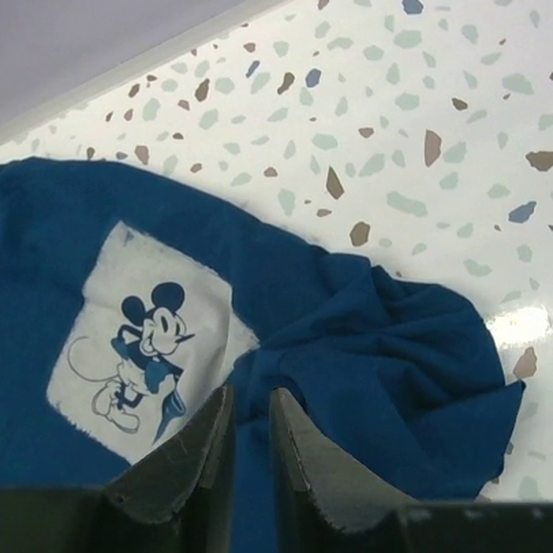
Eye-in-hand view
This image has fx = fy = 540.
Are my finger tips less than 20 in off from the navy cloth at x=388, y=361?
Yes.
